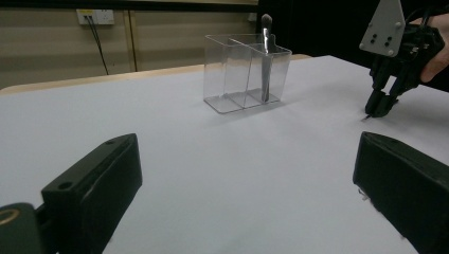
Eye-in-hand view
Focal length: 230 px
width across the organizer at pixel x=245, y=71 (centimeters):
13.0
